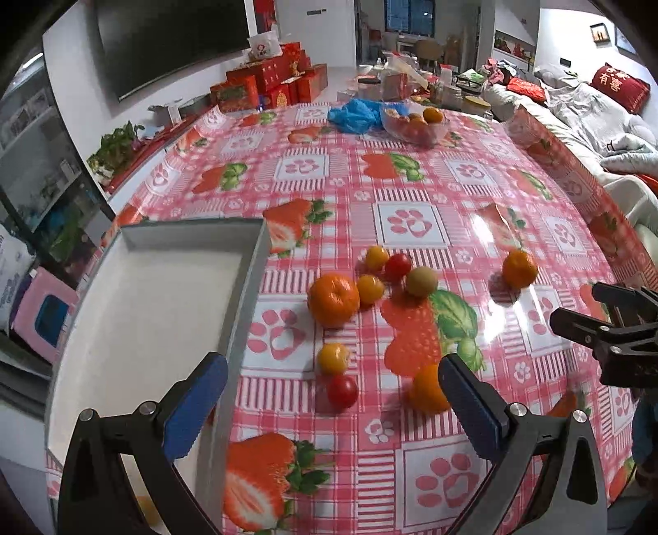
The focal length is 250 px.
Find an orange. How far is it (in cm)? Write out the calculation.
Position in the image: (332, 298)
Edges: (315, 319), (351, 279)
Apparent span = √((351 - 315)² + (319 - 279)²) = 54 px
True span ≈ 4.0 cm
Distance from the camera = focal length · true span / apparent span = 250 · 4.0 / 54 = 18.5 cm
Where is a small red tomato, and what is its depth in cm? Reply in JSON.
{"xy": [341, 389], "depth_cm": 15.5}
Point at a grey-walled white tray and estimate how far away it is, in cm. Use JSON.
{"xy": [172, 292], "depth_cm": 22.0}
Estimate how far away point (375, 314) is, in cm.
20.3
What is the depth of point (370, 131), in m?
0.402
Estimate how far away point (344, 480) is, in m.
0.133
